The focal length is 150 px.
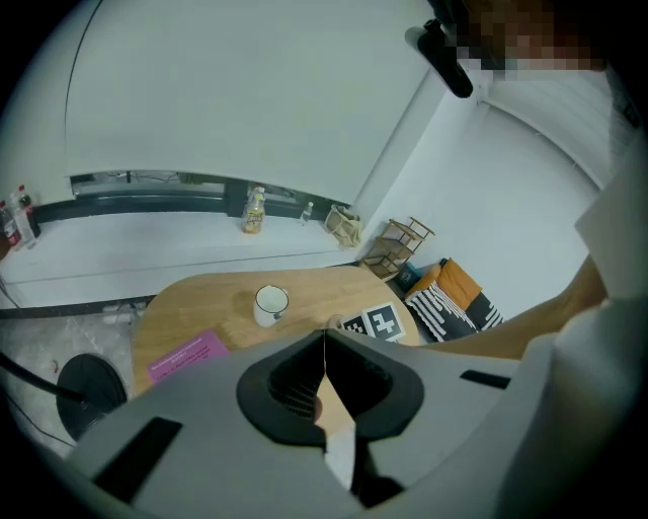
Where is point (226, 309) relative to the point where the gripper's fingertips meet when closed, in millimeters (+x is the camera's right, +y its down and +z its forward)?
(-270, 80, 248)

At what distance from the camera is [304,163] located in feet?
2.492

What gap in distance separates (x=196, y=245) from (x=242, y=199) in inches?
14.06

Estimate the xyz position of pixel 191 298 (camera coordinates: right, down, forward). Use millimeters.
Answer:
(-352, 103, 326)

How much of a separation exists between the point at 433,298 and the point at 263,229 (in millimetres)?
1532

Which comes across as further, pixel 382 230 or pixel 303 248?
pixel 382 230

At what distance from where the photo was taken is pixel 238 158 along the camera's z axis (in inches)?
21.74

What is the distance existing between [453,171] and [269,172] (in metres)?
2.105

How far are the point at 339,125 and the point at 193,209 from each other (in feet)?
3.030

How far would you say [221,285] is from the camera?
1.311 feet

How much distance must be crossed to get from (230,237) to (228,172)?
0.301 meters

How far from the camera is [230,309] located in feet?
1.196

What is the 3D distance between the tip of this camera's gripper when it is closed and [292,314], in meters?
0.368

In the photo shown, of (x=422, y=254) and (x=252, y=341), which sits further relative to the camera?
(x=422, y=254)

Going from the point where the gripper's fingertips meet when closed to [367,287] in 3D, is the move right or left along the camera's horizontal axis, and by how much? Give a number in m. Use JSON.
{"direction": "right", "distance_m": 0.201}

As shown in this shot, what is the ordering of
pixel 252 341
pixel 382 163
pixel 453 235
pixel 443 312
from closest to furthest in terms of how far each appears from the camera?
pixel 252 341 < pixel 382 163 < pixel 443 312 < pixel 453 235

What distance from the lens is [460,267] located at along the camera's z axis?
1.486 meters

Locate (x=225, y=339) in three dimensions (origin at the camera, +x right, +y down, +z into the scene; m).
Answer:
(-0.237, 0.190, 0.306)

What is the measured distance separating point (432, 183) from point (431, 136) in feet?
2.473

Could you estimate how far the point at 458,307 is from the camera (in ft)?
4.395

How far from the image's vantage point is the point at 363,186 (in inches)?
46.52

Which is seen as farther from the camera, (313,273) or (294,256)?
(294,256)

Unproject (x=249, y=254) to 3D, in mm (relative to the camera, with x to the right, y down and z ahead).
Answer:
(-379, -25, 732)

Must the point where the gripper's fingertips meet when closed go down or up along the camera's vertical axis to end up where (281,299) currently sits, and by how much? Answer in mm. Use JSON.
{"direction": "down", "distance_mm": 46}

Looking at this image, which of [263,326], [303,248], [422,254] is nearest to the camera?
[263,326]

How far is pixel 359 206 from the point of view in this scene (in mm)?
1238

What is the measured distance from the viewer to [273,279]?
0.515 meters
